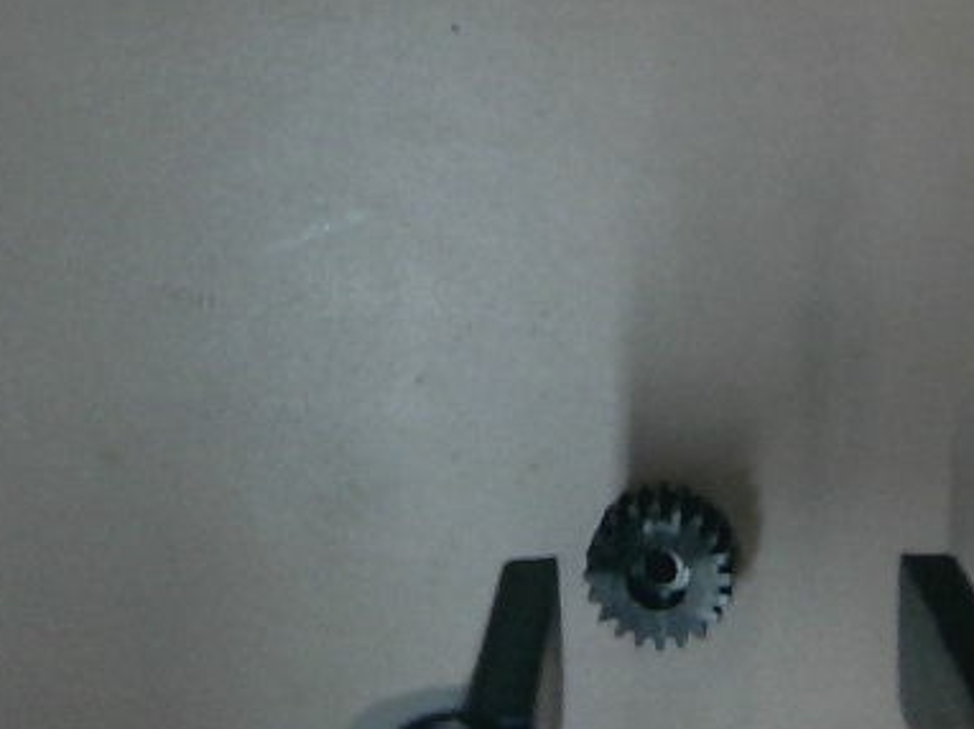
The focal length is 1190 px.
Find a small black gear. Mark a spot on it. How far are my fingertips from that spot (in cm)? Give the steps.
Where the fingertips would meet: pixel (727, 625), depth ≈ 16.0 cm
Small black gear: pixel (661, 562), depth ≈ 17.1 cm
Forward = object depth − fingertip depth = 17.1 − 16.0 = 1.1 cm
Right of the fingertips ≈ -0.9 cm
Down from the fingertips ≈ -0.5 cm
Straight-line distance = √(forward² + right² + down²) = √(1.1² + (-0.9)² + (-0.5)²) = 1.5 cm
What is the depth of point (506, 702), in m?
0.120
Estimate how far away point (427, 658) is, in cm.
18.5
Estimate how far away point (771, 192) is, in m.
0.173
